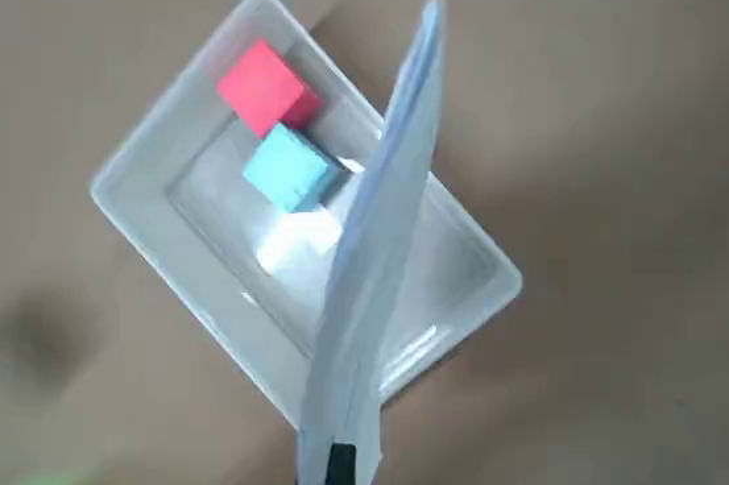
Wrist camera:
- Next: the red block seen at <265, 92> or the paper seen at <340, 403>, which is closer to the camera?
- The paper.
- need width of the red block seen at <265, 92>
Measure in meters.
- 0.079 m.
